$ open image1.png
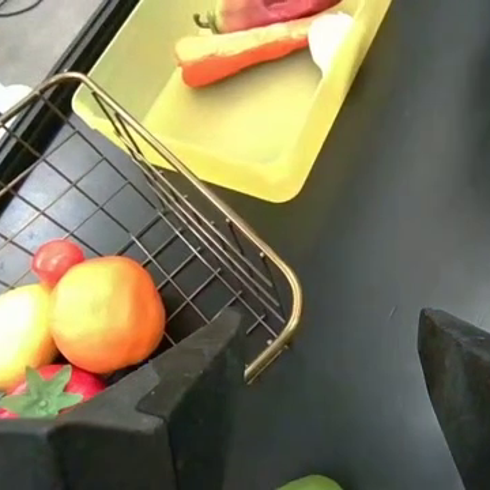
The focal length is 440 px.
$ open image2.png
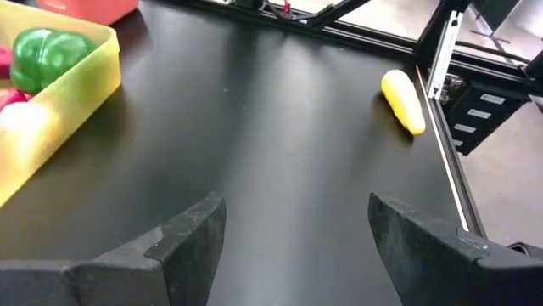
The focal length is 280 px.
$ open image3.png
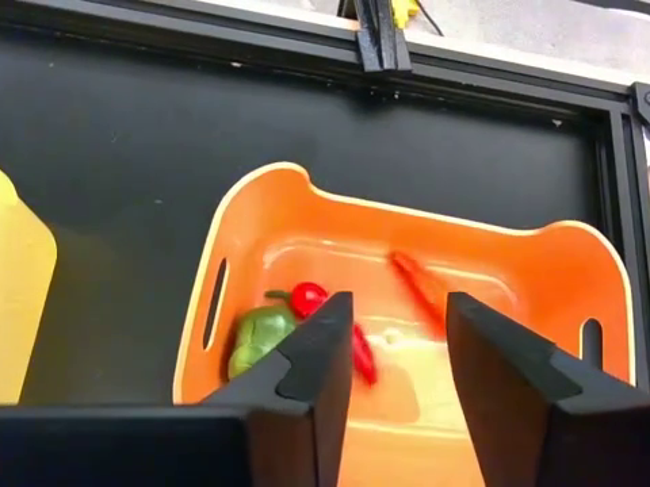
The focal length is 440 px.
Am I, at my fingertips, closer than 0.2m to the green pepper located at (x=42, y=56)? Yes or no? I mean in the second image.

no

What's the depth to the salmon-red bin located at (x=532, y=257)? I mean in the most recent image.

0.195m

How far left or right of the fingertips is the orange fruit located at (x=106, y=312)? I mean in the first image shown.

left 0.124m

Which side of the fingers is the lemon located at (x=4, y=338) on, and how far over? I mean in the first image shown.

left 0.199m

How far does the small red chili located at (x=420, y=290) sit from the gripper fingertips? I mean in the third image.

0.099m

